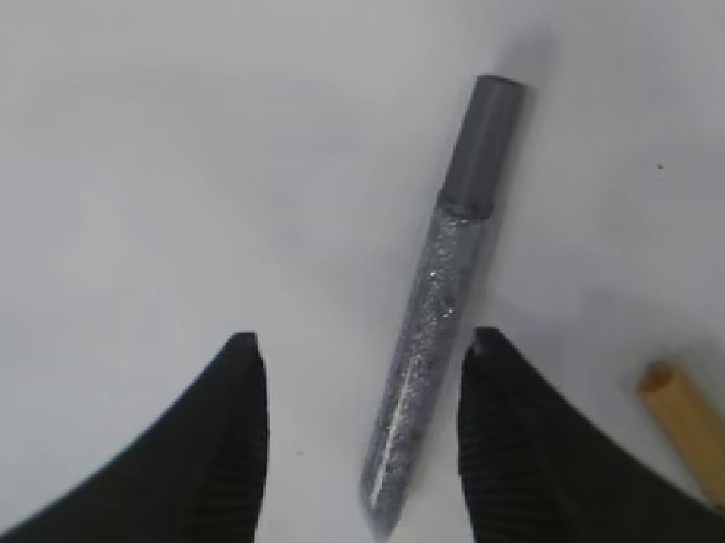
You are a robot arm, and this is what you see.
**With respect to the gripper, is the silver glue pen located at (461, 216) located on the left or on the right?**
right

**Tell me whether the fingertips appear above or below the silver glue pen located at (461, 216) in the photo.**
below

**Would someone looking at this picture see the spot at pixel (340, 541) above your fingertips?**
no

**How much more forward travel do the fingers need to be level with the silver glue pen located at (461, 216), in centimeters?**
4.6 cm

